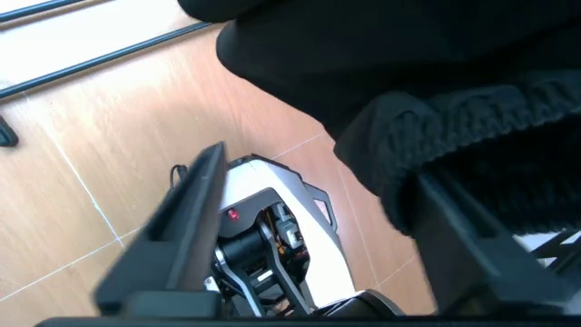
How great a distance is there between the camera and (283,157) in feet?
3.69

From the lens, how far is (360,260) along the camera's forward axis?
133.3 cm

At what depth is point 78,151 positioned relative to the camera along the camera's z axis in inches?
32.77

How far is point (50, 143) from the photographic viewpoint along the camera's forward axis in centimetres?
80.4

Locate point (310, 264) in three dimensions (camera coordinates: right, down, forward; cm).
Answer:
(6.8, 31.7, 91.4)

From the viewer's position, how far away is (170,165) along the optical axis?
0.94m

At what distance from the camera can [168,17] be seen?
0.90 meters

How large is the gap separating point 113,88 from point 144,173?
26.6cm

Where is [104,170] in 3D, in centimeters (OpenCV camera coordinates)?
(-54.3, 2.3, 86.5)

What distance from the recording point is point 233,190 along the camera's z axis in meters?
0.80

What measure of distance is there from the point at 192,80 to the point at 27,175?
0.52m

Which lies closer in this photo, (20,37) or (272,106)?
(20,37)

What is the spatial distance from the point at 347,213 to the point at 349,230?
0.08 meters

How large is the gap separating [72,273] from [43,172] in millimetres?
305

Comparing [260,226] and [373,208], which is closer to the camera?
[260,226]

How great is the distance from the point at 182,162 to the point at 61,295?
1.683 feet

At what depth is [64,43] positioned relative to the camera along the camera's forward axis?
798 millimetres

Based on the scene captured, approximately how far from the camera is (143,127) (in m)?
0.90

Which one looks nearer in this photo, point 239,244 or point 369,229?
point 239,244

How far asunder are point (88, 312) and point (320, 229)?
2.452 ft

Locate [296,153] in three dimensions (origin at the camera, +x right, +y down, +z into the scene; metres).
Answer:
(0.029, -0.037, 1.141)
